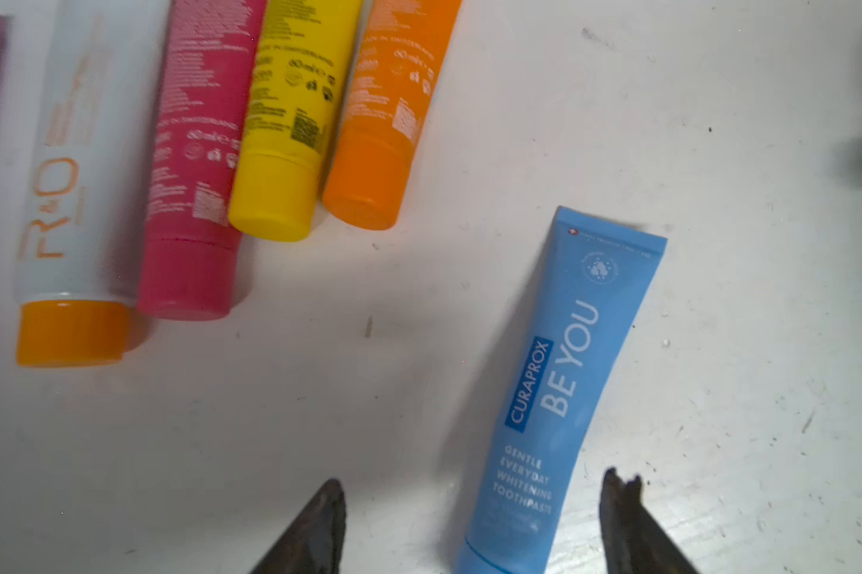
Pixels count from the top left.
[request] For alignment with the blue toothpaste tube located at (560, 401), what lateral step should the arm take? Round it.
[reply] Around 3 centimeters right.
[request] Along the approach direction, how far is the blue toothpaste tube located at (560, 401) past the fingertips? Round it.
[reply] 5 centimeters from the fingertips.
